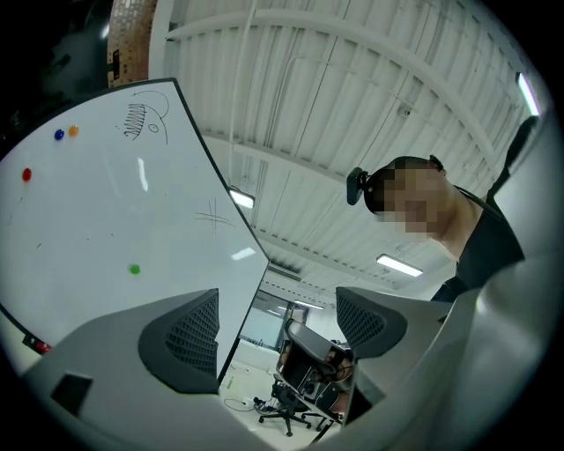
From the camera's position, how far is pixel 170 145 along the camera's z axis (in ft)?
1.11

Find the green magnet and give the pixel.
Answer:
[135,269]

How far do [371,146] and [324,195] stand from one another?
84.7 cm

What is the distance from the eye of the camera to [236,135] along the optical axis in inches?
58.40

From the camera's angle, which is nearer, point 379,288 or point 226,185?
point 226,185

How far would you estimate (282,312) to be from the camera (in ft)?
13.97

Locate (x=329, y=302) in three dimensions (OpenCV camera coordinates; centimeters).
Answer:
(172.0, 283.4, 416.2)

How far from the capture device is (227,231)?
0.61m

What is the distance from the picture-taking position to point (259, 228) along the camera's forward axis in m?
2.75

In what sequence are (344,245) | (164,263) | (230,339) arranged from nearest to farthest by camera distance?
(164,263) < (230,339) < (344,245)

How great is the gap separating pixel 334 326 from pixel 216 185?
508.9cm

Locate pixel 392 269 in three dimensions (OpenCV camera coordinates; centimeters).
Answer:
(254.5, 105.3, 241.5)

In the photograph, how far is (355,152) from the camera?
1250 millimetres

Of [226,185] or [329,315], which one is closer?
[226,185]

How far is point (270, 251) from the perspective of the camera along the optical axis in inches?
123.67

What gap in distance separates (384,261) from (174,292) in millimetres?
2444

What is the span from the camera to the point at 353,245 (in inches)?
89.28

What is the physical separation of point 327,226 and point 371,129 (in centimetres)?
153.2
